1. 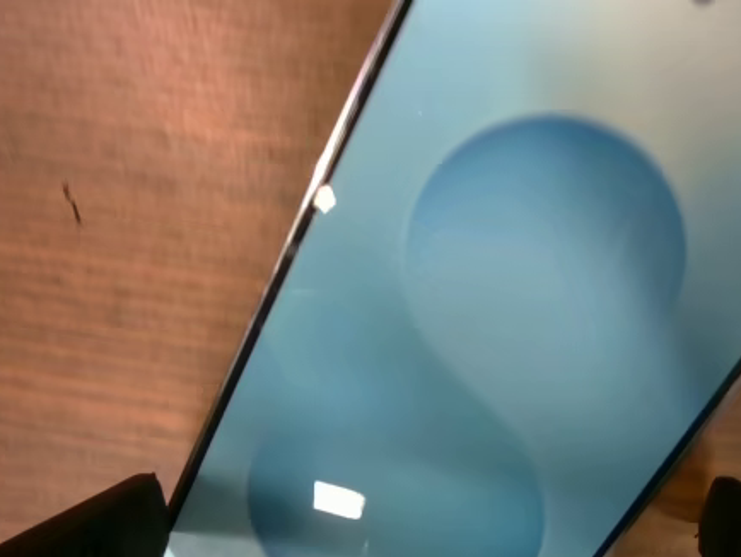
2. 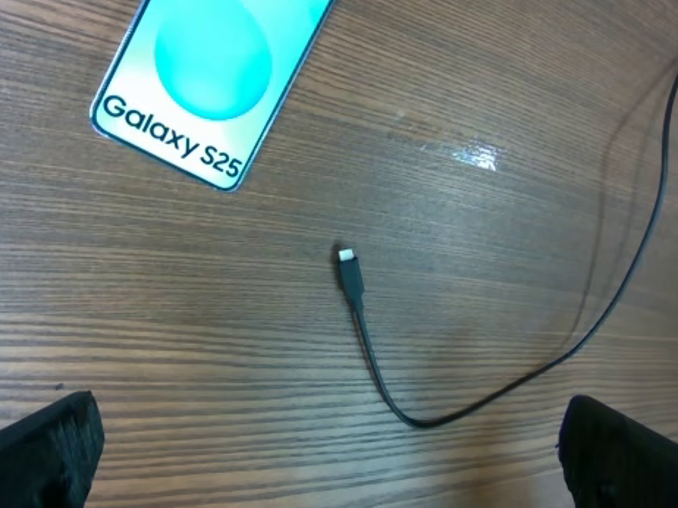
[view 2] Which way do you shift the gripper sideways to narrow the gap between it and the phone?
left
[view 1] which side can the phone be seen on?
right
